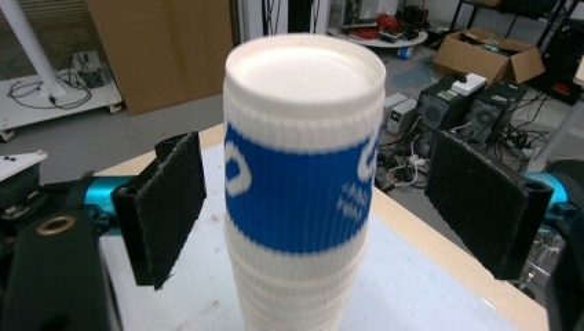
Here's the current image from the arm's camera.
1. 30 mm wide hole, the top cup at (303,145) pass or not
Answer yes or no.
no
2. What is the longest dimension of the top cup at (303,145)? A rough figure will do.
0.09 m
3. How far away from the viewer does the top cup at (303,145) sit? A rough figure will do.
0.10 m
